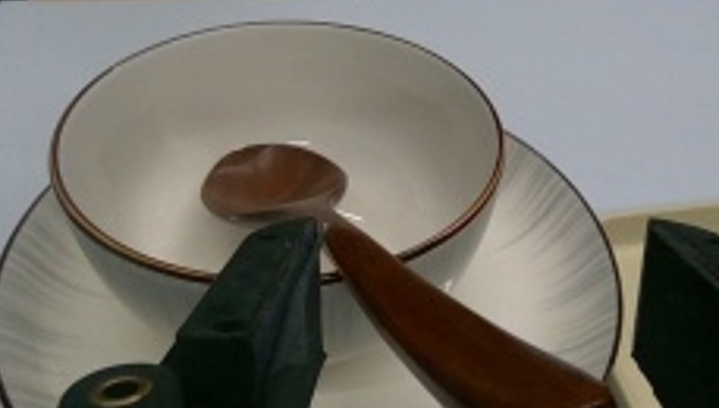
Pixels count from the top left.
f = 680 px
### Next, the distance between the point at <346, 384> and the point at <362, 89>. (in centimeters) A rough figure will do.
~12cm

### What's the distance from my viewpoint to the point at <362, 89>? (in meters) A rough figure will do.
Close to 0.28m.

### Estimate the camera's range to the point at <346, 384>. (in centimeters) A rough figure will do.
22cm.

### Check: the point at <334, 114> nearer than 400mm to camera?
Yes

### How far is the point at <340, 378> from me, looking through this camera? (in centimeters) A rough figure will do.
Around 23cm.

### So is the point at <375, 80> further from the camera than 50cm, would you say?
No

